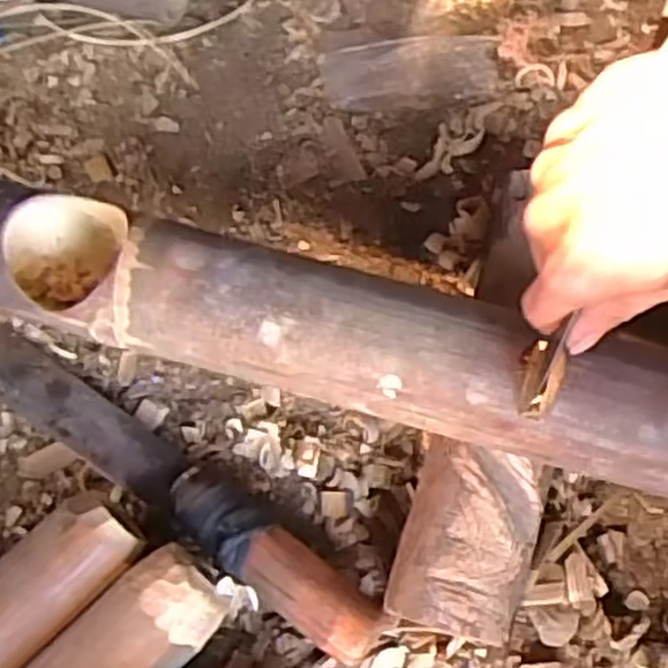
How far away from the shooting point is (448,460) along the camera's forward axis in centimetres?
43.0

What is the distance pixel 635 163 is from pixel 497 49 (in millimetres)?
303

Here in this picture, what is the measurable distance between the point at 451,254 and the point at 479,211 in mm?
33

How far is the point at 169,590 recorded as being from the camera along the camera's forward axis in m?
0.403

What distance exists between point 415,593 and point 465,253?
22.1 centimetres

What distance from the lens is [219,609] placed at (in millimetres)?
414

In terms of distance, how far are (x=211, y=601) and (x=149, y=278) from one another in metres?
0.165

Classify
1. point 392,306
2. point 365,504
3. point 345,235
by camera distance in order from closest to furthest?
point 392,306
point 365,504
point 345,235

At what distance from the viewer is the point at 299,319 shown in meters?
0.392

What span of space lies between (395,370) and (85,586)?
19.5 centimetres

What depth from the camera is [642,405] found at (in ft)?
1.219

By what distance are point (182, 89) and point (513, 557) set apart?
372 mm

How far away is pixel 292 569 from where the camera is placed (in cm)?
43.1

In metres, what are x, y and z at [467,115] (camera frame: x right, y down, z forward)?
(0.091, -0.146, 0.557)

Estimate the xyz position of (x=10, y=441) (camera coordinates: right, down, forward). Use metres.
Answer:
(-0.192, 0.065, 0.494)

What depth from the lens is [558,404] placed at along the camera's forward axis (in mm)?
377

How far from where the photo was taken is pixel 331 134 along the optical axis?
21.37 inches

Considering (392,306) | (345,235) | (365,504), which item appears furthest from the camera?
(345,235)

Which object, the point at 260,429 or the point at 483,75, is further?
the point at 483,75

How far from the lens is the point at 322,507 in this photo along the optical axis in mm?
478

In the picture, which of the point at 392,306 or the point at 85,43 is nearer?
the point at 392,306

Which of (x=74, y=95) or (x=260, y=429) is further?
(x=74, y=95)

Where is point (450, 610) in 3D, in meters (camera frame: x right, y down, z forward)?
(0.060, 0.142, 0.406)
